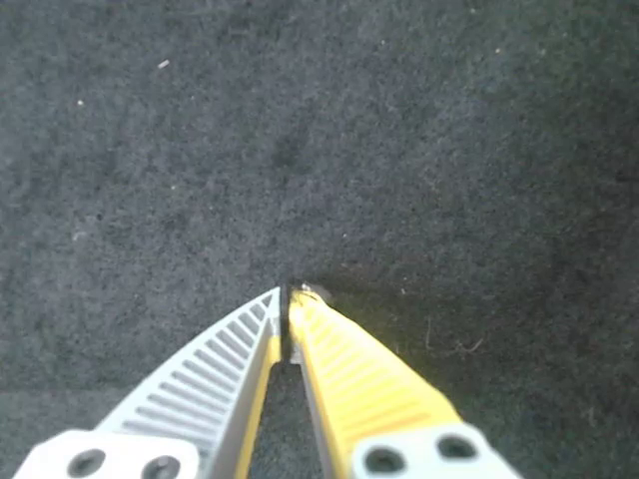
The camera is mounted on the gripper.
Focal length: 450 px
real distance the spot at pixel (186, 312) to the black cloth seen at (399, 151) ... 7 centimeters.
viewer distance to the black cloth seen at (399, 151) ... 12 centimeters.
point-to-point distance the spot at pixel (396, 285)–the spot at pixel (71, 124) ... 10 centimeters.
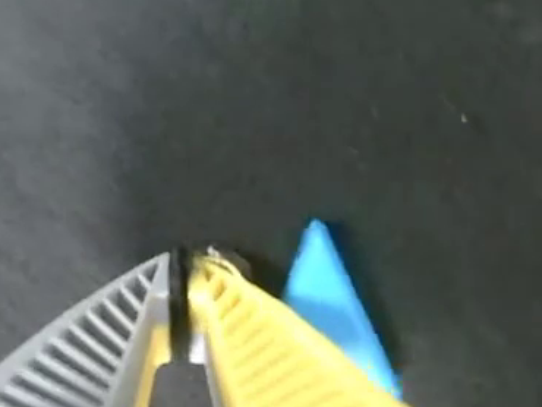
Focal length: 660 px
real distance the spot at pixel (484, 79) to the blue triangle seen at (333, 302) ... 4 centimeters.
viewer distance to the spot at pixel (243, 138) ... 11 centimeters.
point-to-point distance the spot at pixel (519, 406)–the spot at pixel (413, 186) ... 5 centimeters.
